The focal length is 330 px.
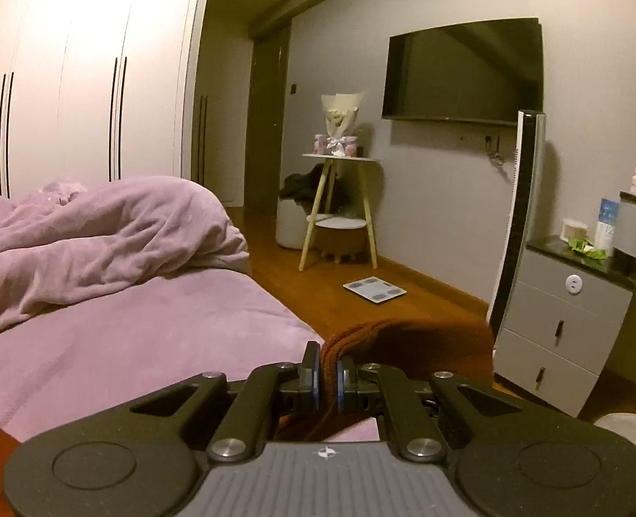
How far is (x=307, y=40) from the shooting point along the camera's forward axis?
8.185ft

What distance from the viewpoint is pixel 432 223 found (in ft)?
5.797

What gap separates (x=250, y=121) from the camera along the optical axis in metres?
3.577

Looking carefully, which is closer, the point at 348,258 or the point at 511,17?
the point at 511,17

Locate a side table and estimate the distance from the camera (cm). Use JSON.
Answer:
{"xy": [339, 223], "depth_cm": 203.4}

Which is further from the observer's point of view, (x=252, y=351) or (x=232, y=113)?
(x=232, y=113)

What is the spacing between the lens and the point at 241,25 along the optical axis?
3180mm

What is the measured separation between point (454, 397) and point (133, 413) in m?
0.077

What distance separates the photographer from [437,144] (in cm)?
165.7

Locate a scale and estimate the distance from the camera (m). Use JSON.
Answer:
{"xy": [374, 290], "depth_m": 1.773}

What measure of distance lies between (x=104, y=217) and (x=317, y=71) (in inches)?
95.02

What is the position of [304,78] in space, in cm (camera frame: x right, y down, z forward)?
(-12.2, -157.5, 259.7)

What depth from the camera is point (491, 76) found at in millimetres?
1197

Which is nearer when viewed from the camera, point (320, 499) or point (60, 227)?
point (320, 499)

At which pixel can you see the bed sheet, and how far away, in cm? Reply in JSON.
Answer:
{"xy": [145, 350], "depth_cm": 36.7}

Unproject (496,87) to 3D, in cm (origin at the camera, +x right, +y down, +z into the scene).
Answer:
(79.6, -78.3, 119.1)

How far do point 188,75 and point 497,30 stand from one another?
1.798 metres

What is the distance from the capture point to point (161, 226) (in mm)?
592

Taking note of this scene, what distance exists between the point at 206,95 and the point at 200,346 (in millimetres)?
3664

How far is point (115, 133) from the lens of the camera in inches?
65.09
